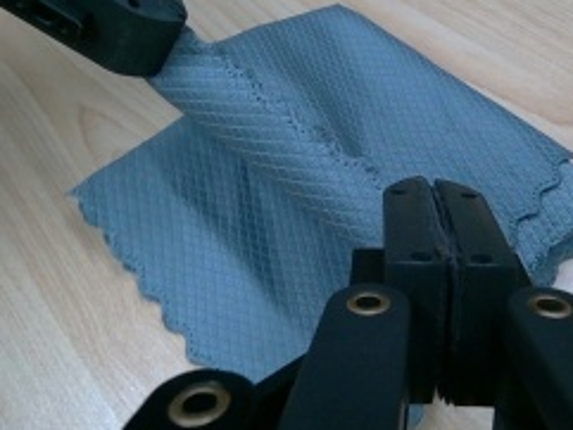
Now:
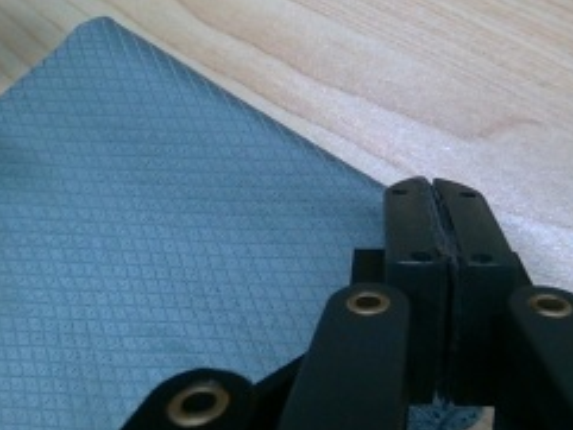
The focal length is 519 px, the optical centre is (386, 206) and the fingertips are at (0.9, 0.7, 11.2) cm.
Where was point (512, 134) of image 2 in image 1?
out of view
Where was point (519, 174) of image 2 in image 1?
out of view
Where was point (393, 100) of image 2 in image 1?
[508, 95]
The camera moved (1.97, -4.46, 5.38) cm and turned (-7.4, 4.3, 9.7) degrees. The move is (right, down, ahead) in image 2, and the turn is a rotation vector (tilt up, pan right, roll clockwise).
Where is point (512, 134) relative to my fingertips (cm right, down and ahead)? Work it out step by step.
In image 1: out of view, so can't triangulate
Depth by eye ≈ 12.6 cm
Right of the camera = (x − centre x) × depth / focal length = (512 − 386) × 12.6 / 519 = 3.1 cm
Down from the camera = (y − centre y) × depth / focal length = (134 − 206) × 12.6 / 519 = -1.7 cm
From the fingertips = (right, down, depth) − fingertips = (3.1, -1.7, 12.6) − (0.9, 0.7, 11.2) = (2.2, -2.4, 1.4) cm
Between the fingers? no
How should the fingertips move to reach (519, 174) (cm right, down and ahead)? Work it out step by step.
In image 1: out of view, so can't triangulate
Depth by eye ≈ 12.1 cm
Right of the camera = (x − centre x) × depth / focal length = (519 − 386) × 12.1 / 519 = 3.1 cm
Down from the camera = (y − centre y) × depth / focal length = (174 − 206) × 12.1 / 519 = -0.7 cm
From the fingertips = (right, down, depth) − fingertips = (3.1, -0.7, 12.1) − (0.9, 0.7, 11.2) = (2.2, -1.4, 0.9) cm
Between the fingers? maybe
